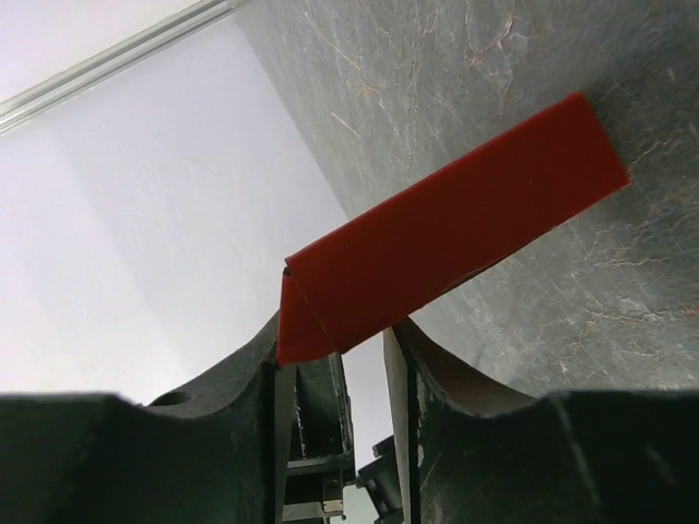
<question>Quick one: the surface at x=106, y=57 nearer the lens than the surface at x=291, y=306? True or false?</question>
<answer>false</answer>
<question>Quick one: the surface at x=312, y=166 nearer the lens than the surface at x=464, y=142? True or false?</question>
<answer>false</answer>
<question>Quick one: the surface at x=398, y=79 nearer the lens than the surface at x=248, y=290? True or false?</question>
<answer>true</answer>
<question>distance the surface at x=248, y=290 and the surface at x=312, y=166</question>
<answer>0.261 meters</answer>
<question>does the surface at x=557, y=357 sit further than 0.086 meters away from the lens
True or false?</question>
<answer>true</answer>
<question>Quick check: how far is the surface at x=291, y=306 from the surface at x=398, y=79?</question>
<answer>0.139 meters</answer>
